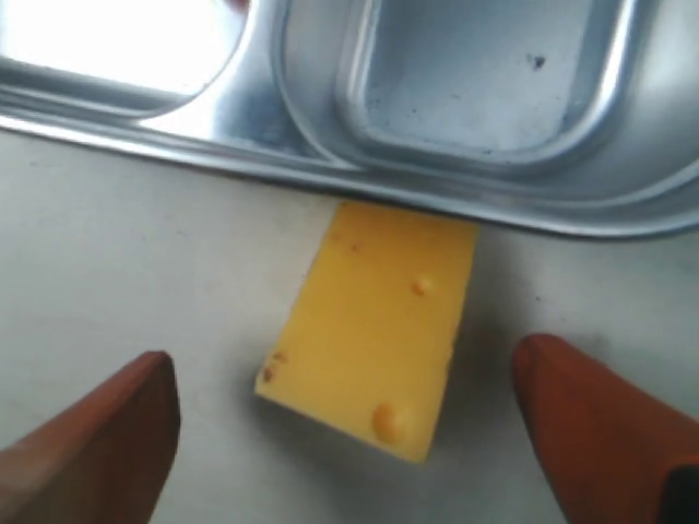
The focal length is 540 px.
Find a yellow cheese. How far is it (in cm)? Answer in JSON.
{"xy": [360, 357], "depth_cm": 10.5}
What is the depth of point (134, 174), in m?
0.146
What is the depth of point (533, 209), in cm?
8.1
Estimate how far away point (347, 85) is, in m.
0.139
